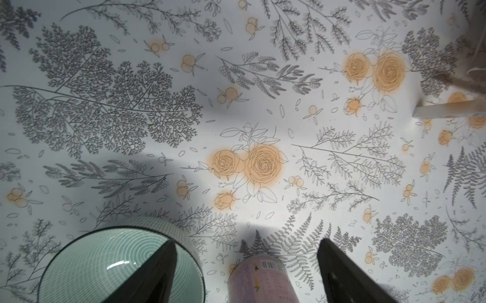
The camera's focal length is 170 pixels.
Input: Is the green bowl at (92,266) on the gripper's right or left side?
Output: Left.
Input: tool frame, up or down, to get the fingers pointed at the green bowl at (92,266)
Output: Down.
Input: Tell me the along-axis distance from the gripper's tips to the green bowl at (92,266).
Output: 2.9 centimeters.
